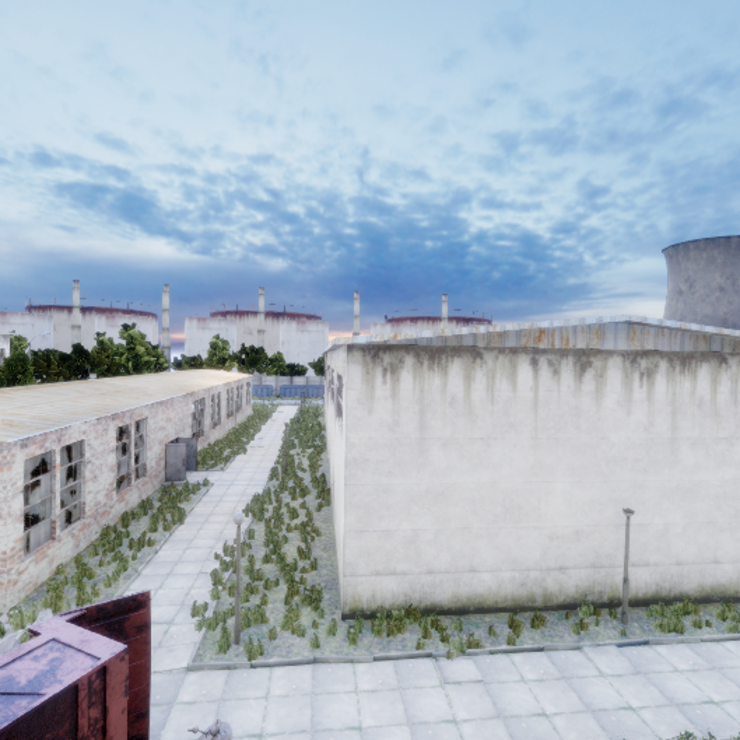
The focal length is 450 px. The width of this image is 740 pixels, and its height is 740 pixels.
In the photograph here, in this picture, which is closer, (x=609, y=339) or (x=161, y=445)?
(x=609, y=339)

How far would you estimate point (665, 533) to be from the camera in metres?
14.1

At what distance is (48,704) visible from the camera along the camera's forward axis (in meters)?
5.80

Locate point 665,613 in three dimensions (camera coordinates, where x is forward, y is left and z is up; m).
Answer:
(13.38, -8.80, -7.27)

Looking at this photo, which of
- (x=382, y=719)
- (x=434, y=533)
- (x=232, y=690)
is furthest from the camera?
(x=434, y=533)

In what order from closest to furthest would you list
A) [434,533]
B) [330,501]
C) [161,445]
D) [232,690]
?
[232,690] < [434,533] < [330,501] < [161,445]

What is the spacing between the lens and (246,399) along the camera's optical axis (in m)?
57.4

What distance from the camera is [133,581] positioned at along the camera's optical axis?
587 inches

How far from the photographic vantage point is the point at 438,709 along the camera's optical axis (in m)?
9.74

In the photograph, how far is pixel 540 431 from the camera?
1351 centimetres

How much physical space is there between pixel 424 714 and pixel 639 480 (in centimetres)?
927

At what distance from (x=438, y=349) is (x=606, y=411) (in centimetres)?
561

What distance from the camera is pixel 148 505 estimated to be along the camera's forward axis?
22238 mm

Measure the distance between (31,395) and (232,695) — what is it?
1775 centimetres

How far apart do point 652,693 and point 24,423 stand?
64.6ft

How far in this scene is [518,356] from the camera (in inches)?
526

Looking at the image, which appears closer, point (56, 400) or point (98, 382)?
point (56, 400)

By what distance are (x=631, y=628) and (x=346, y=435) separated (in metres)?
9.87

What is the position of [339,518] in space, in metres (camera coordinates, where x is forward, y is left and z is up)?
(15.41, 1.06, -5.12)

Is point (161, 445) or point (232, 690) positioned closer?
point (232, 690)

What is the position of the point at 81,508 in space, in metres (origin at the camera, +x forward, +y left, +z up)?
(17.37, 11.19, -5.40)

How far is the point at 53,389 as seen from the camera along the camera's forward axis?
23459mm

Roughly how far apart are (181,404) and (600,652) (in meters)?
26.0
